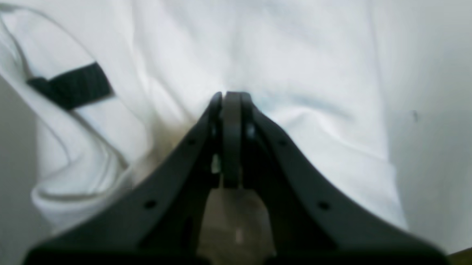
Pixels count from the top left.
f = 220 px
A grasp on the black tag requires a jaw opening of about 24 mm.
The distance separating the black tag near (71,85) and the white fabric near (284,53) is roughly 142 mm.
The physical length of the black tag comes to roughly 44 mm.
